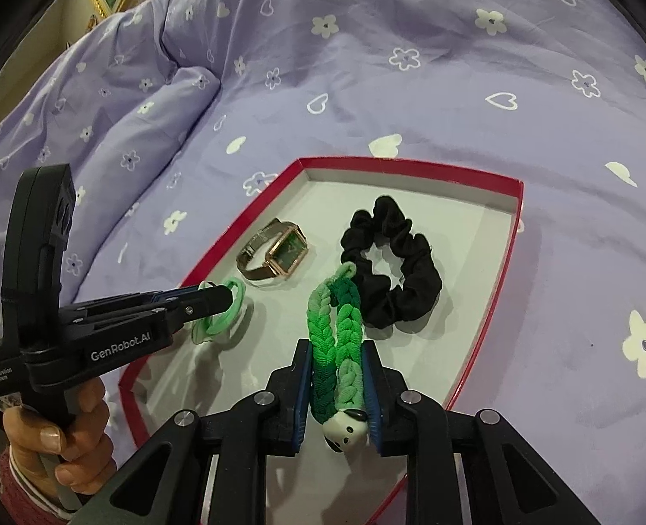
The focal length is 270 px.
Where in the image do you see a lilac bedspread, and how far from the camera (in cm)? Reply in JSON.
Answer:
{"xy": [413, 112], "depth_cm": 24.9}

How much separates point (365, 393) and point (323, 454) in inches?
2.08

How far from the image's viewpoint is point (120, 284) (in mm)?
308

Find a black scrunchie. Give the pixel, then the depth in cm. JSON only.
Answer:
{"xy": [417, 280], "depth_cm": 13.6}

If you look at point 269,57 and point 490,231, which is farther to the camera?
point 269,57

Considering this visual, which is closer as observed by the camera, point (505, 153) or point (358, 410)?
point (358, 410)

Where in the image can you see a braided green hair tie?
(337, 327)

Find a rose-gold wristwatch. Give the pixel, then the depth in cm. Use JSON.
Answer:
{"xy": [279, 252], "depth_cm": 19.3}

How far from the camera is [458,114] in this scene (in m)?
0.22

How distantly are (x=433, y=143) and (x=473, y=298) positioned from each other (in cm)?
16.3

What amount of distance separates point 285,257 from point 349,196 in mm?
82

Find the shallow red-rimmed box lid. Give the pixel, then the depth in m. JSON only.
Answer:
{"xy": [456, 313], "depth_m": 0.131}

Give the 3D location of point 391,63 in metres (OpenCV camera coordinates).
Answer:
(0.088, -0.270, 0.275)

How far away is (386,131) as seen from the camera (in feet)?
0.85

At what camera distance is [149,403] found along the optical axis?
0.17 metres

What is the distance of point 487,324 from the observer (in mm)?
96

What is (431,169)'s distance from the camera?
0.18 metres

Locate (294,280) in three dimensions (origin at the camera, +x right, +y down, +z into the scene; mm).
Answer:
(-21, 13, 196)

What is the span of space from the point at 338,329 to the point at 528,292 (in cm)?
11.1

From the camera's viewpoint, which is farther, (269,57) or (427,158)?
(269,57)

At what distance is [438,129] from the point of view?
22.4 centimetres

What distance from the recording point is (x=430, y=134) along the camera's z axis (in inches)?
8.94
